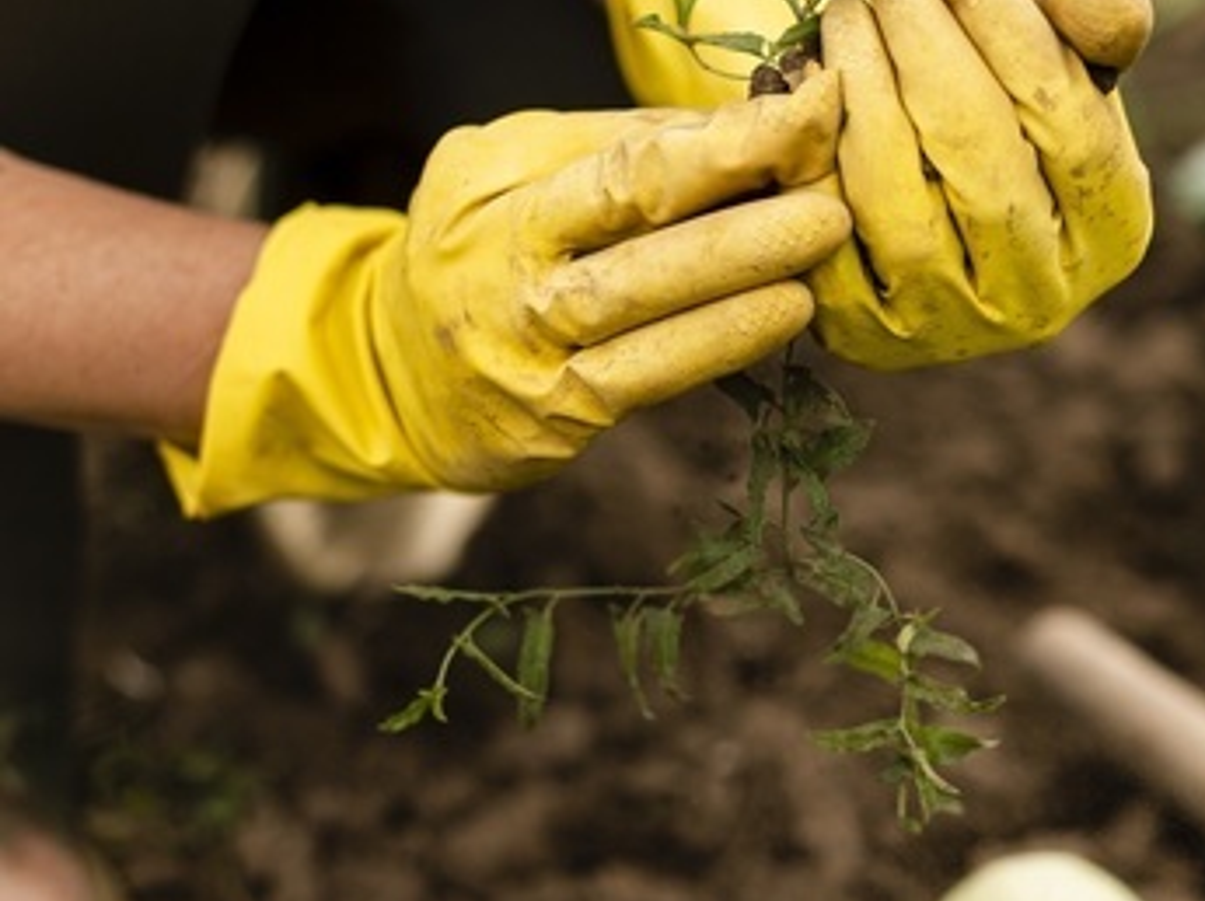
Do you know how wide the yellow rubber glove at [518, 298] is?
9.7 centimetres.
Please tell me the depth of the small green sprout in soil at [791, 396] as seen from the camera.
118.0 centimetres.
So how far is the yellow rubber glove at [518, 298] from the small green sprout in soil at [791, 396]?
8.6 centimetres.
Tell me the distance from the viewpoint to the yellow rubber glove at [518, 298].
115.5 centimetres.
